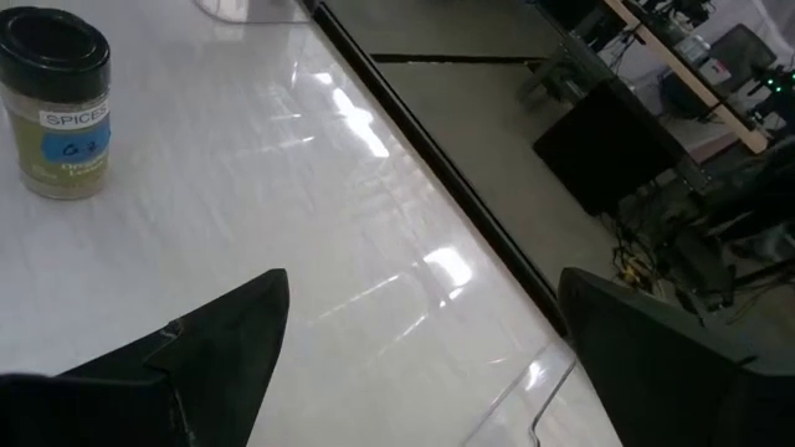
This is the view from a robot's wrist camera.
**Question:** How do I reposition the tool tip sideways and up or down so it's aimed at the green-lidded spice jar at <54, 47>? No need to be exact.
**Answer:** To face the green-lidded spice jar at <54, 47> head-on, the hand should translate 172 millimeters left and 67 millimeters up.

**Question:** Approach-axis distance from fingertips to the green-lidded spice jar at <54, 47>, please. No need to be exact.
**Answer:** The approach-axis offset between the TCP and the green-lidded spice jar at <54, 47> is 110 millimeters.

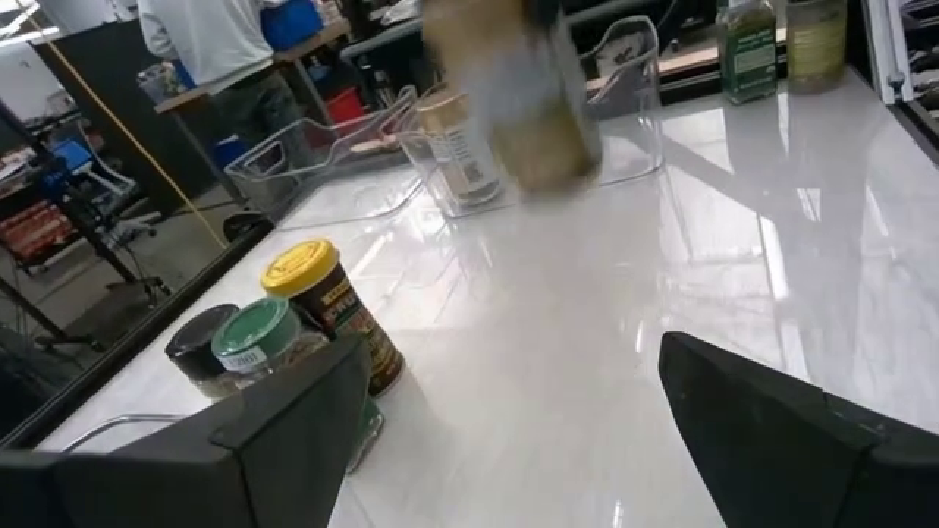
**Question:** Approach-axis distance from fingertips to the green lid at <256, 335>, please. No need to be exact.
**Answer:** The approach-axis offset between the TCP and the green lid at <256, 335> is 115 millimeters.

